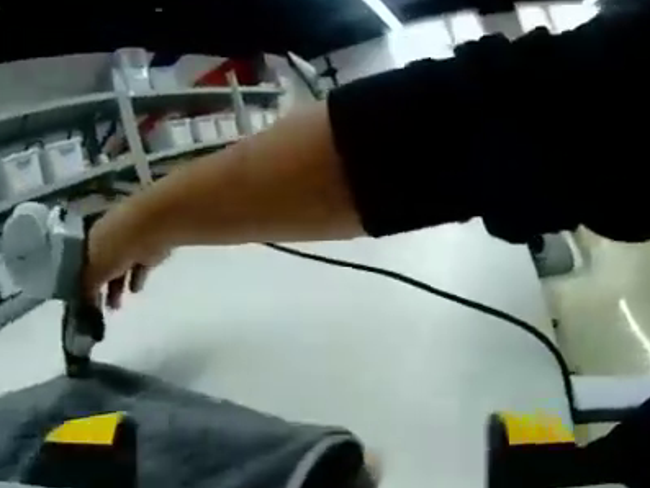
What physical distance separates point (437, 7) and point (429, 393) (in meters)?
6.193

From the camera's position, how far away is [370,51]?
5.237 metres

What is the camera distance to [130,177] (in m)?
2.849

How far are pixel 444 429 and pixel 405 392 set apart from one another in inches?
1.75

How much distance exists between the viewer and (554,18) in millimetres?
4092

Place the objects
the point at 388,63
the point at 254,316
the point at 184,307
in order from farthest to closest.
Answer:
the point at 388,63 → the point at 184,307 → the point at 254,316

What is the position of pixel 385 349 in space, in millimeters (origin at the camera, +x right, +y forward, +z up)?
(49, 268, -83)

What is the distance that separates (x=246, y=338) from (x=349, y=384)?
143 millimetres

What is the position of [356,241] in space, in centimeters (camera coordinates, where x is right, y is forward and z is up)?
(5.0, 56.0, 0.4)

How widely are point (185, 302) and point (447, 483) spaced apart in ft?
1.459

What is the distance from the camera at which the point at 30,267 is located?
0.211 metres

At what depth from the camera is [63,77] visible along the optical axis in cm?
221.3

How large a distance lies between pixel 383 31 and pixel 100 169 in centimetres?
506.5

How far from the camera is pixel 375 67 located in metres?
5.281

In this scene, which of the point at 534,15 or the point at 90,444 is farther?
the point at 534,15

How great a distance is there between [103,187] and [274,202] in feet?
10.110

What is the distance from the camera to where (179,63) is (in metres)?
3.585

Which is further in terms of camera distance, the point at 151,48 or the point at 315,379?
the point at 151,48

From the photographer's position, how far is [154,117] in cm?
310.3

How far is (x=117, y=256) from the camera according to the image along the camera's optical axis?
24.0 cm

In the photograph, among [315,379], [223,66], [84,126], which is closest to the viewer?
[315,379]

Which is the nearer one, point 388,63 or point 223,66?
point 223,66

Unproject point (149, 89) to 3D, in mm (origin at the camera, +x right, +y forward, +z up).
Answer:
(-1449, 2486, 1334)
